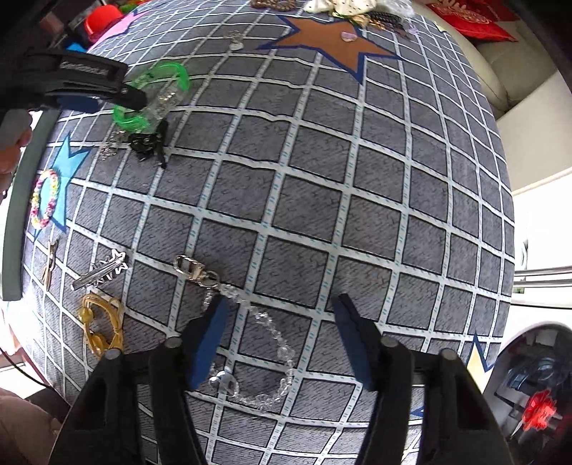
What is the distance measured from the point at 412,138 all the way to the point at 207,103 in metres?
0.177

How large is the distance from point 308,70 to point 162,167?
0.156 metres

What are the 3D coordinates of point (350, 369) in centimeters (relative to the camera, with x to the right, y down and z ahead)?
(4.7, 8.4, 12.5)

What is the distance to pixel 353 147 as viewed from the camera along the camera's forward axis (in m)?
0.147

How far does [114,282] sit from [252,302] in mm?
107

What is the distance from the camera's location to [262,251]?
5.29 inches

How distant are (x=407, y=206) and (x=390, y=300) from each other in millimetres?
70

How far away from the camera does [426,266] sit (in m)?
0.136

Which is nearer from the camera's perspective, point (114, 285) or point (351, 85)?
point (114, 285)

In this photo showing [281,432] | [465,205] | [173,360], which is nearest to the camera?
[173,360]

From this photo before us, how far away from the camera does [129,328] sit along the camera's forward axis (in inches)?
4.86

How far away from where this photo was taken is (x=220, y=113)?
147mm

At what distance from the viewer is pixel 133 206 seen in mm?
136

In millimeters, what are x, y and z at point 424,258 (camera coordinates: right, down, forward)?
(106, 10, 137)

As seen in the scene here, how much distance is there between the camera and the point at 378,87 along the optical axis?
0.157 metres

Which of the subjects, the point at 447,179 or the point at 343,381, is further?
the point at 447,179

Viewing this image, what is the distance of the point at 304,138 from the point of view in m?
0.146

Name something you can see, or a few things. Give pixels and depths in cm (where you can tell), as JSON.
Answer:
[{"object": "black hair clip", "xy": [148, 143], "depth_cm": 13.4}, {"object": "clear bead chain", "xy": [265, 322]}, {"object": "silver clip", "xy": [104, 270], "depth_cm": 12.8}, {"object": "pastel bead bracelet", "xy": [43, 204]}]
